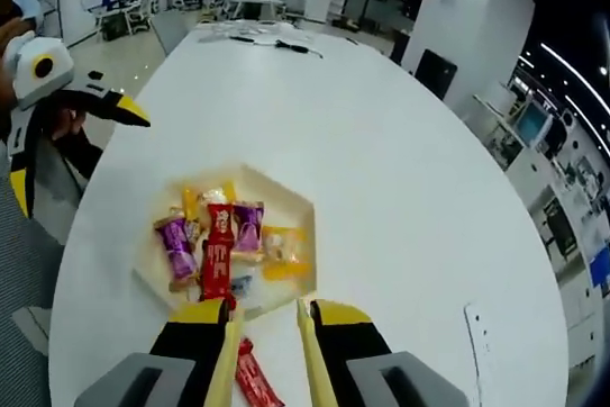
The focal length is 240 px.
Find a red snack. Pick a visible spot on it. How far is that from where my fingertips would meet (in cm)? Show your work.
Where the fingertips would meet: at (291, 293), depth ≈ 12.8 cm
Red snack: at (222, 233), depth ≈ 26.9 cm
Forward = object depth − fingertip depth = 26.9 − 12.8 = 14.1 cm
Right of the fingertips ≈ -6.8 cm
Down from the fingertips ≈ -1.3 cm
Total distance = √(forward² + right² + down²) = √(14.1² + (-6.8)² + (-1.3)²) = 15.7 cm
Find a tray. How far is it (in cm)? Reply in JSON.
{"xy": [288, 208], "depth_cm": 31.2}
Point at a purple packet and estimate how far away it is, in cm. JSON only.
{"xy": [170, 227], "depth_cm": 24.9}
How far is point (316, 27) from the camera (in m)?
4.175
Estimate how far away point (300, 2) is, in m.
4.198
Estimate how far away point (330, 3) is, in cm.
433.9
